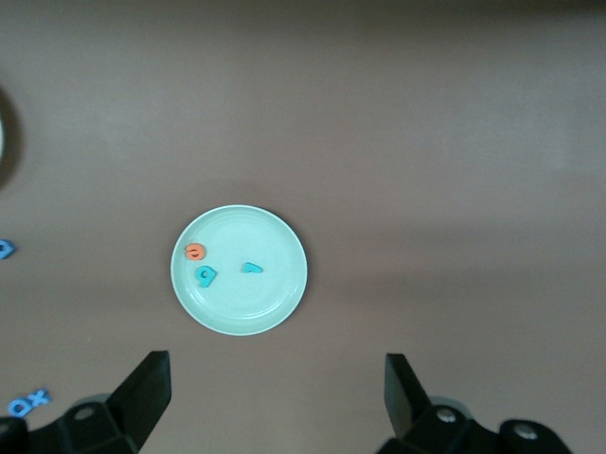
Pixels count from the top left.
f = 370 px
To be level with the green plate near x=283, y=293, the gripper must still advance 39.1 cm.
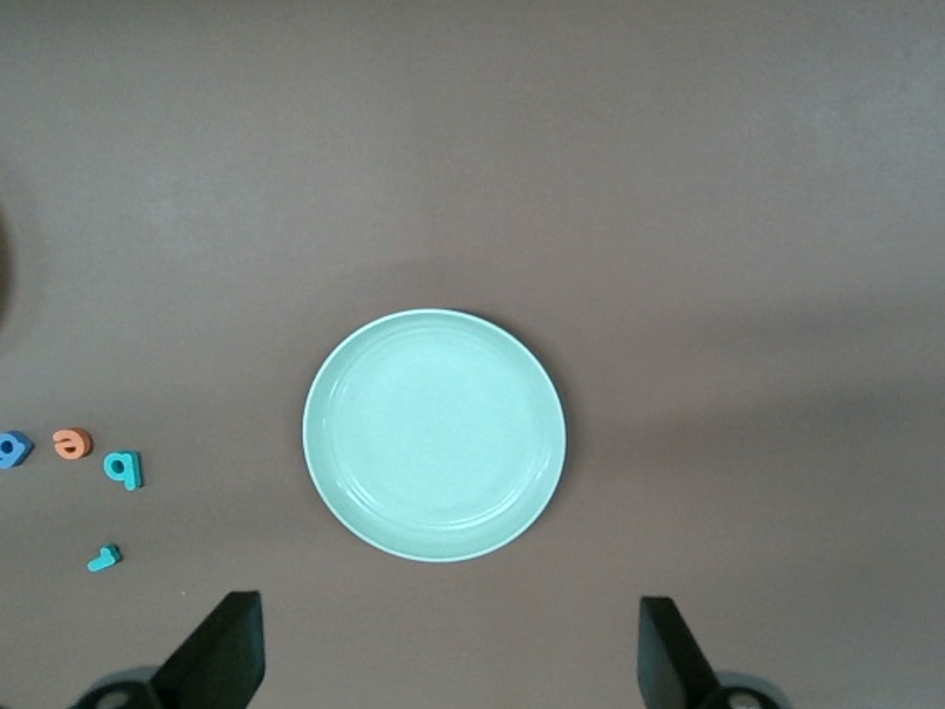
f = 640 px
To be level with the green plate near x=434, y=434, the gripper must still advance 33.9 cm.
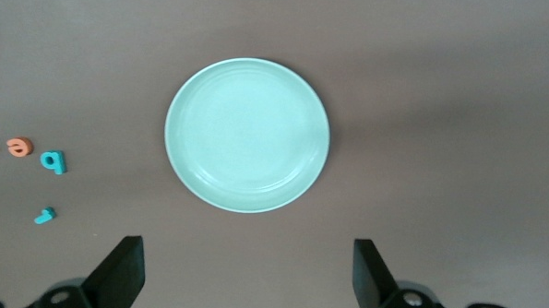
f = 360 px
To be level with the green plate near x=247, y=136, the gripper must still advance 29.3 cm.
